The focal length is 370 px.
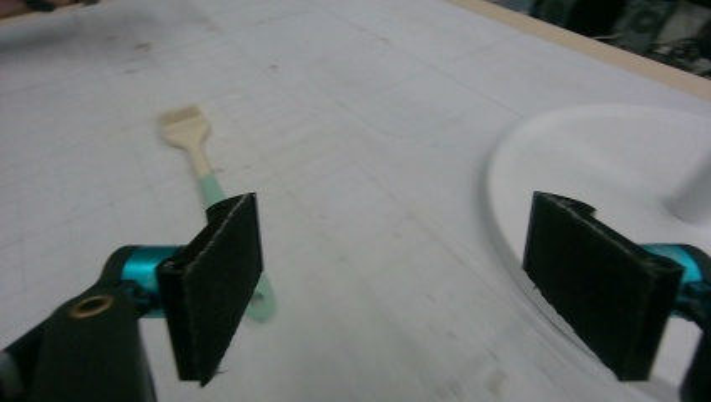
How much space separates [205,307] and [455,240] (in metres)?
0.150

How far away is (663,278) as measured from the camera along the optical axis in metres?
0.062

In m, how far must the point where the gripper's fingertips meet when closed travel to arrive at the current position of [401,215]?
0.099

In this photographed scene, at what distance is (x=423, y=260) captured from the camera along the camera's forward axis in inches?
7.42

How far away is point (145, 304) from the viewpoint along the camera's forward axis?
0.070m

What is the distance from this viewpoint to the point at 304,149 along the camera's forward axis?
0.832 feet

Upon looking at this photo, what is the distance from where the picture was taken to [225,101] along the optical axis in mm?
302

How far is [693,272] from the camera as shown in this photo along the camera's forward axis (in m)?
0.067

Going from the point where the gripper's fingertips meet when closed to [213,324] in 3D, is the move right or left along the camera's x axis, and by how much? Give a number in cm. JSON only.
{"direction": "left", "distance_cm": 3.8}

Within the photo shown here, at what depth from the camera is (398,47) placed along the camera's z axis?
1.187 ft

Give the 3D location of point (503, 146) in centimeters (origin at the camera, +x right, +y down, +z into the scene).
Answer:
(9.5, -3.5, 23.2)

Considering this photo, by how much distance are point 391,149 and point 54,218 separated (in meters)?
0.213

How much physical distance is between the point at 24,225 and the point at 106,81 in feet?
0.575

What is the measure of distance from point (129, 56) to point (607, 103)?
441 millimetres

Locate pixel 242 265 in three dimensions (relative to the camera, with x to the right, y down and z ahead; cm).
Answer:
(-2.8, 1.6, 8.9)

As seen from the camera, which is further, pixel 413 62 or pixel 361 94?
pixel 413 62

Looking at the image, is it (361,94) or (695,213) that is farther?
(361,94)

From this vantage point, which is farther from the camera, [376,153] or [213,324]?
[376,153]

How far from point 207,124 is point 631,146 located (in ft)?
0.963

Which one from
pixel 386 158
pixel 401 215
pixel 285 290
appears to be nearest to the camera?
pixel 285 290

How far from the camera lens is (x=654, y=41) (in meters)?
1.300

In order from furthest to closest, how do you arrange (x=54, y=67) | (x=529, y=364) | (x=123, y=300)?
(x=54, y=67) → (x=529, y=364) → (x=123, y=300)

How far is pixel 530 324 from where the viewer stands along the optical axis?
0.535 feet

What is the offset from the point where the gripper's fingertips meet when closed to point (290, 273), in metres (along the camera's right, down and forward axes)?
(-0.041, 0.031, 0.073)

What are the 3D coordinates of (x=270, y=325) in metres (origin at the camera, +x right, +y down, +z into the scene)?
(-0.038, 0.057, 0.166)

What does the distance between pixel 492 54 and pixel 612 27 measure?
1.394m

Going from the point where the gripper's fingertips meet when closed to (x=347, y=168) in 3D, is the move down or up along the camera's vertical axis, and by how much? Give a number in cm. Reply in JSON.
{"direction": "up", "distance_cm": 2.8}
